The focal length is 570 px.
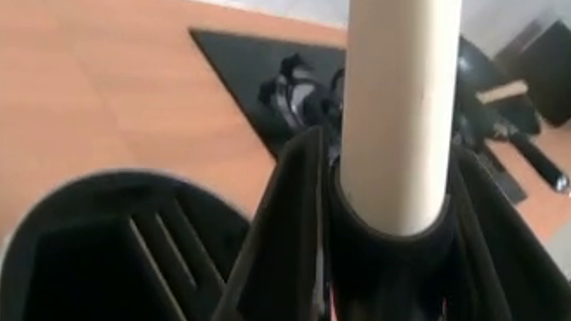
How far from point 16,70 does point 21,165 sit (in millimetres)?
112

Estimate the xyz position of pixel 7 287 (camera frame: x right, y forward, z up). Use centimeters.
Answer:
(-9.0, 19.2, -4.2)

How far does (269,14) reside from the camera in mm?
962

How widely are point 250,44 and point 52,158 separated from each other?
43.0 cm

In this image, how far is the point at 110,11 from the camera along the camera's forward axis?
2.307 feet

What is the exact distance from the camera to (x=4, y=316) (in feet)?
0.613

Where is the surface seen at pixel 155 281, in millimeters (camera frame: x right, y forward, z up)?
(-51, 230, -49)

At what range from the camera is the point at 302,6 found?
3.238 feet

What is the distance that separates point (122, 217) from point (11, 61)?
384 millimetres

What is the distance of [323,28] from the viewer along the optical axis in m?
1.057

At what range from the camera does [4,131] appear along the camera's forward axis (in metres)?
0.496

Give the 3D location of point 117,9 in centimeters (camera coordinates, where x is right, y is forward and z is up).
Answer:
(-20.2, 71.7, 18.4)

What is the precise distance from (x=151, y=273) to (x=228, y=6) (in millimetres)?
739

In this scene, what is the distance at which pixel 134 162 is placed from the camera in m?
0.566

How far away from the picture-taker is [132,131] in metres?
0.596

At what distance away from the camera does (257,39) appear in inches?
35.27
